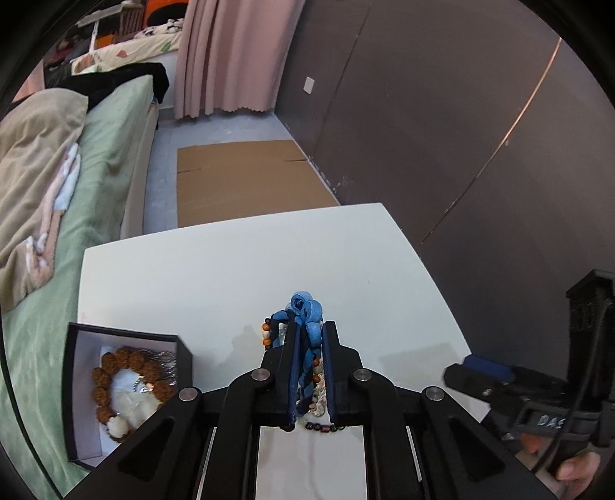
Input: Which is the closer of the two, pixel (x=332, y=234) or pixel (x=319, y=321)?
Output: pixel (x=319, y=321)
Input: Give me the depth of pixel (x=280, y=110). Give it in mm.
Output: 1370 mm
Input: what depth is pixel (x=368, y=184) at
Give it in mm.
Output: 861 mm
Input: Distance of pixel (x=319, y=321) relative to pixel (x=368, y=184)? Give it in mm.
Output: 845 mm
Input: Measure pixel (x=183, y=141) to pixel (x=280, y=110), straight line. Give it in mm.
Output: 708 mm
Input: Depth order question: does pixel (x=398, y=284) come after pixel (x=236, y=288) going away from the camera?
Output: yes
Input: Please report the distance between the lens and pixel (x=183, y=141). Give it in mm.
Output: 1058 mm
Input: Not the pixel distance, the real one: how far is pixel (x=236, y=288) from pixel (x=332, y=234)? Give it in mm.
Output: 142 mm
